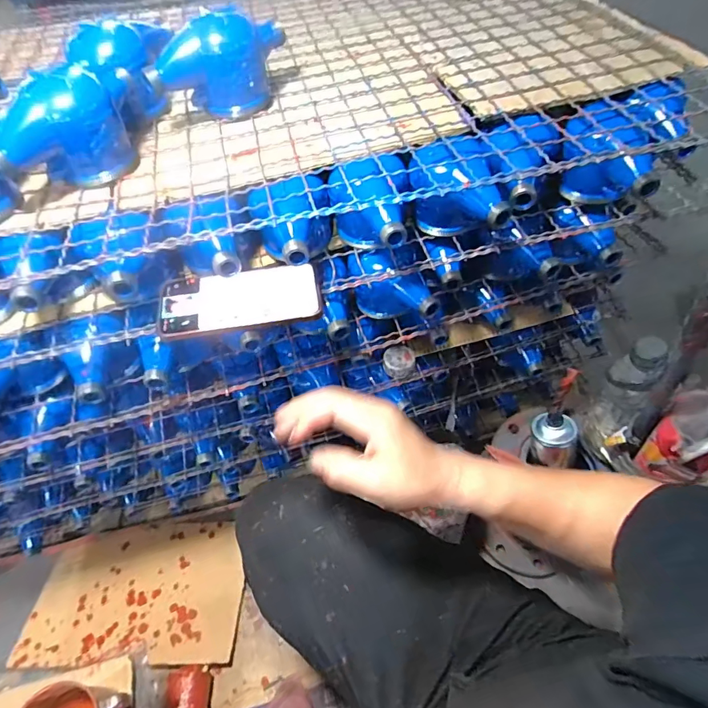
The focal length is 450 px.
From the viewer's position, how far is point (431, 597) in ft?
1.483

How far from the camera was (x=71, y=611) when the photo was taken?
817 mm

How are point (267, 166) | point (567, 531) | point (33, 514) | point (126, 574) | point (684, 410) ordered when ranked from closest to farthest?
point (567, 531) < point (267, 166) < point (684, 410) < point (33, 514) < point (126, 574)

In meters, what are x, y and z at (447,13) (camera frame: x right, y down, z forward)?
(0.132, -0.478, 0.648)

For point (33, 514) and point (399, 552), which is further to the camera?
point (33, 514)

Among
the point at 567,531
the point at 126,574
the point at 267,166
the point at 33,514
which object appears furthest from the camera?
the point at 126,574

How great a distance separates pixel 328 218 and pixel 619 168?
309 millimetres

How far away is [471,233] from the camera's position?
571mm

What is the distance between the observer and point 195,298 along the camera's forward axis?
47.4 cm

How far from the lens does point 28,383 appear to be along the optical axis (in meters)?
0.545

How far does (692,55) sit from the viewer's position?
503 mm

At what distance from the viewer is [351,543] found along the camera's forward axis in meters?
0.462

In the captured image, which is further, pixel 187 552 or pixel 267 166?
pixel 187 552

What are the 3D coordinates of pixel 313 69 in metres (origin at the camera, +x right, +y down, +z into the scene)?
(-0.050, -0.358, 0.584)

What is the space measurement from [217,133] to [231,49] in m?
0.080

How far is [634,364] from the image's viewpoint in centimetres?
56.3

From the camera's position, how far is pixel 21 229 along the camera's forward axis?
0.426 metres

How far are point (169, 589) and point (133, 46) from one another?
0.843 metres

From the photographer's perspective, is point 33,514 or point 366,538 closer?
point 366,538

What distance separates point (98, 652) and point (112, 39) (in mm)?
900

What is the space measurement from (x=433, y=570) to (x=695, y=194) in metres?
0.527

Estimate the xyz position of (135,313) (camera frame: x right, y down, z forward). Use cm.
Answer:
(-23.5, -4.3, 49.6)

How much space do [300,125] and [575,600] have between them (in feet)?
2.747
